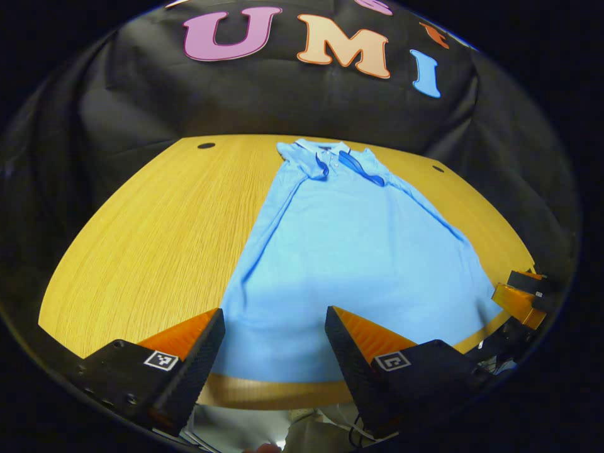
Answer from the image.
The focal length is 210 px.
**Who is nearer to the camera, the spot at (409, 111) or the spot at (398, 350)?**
the spot at (398, 350)

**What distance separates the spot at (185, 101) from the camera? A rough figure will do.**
45 centimeters

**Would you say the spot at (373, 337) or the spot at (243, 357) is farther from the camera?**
the spot at (243, 357)

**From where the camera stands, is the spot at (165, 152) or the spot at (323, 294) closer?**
the spot at (323, 294)

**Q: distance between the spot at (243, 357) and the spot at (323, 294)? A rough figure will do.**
10 centimeters

